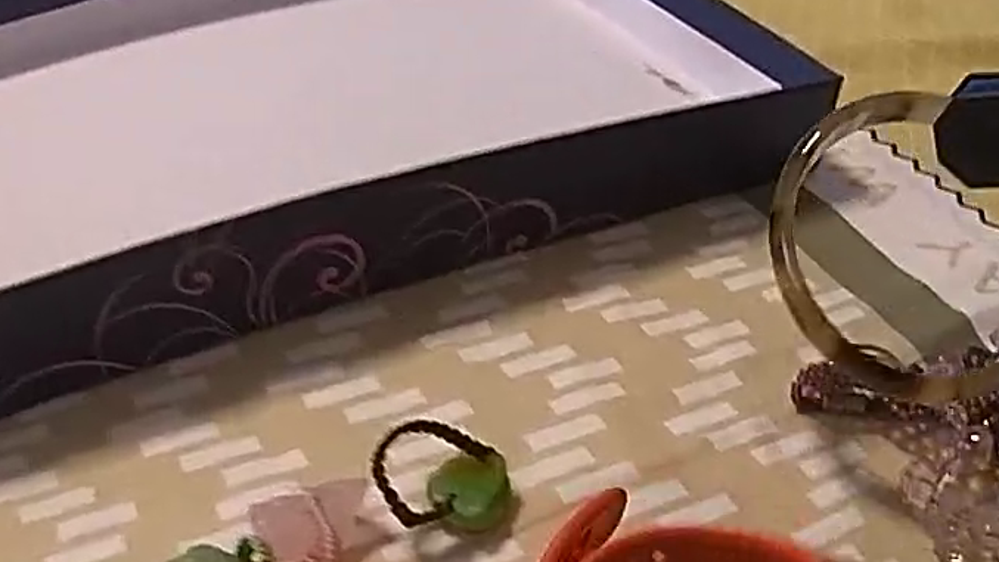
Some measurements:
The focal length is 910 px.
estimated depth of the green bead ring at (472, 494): 160 mm
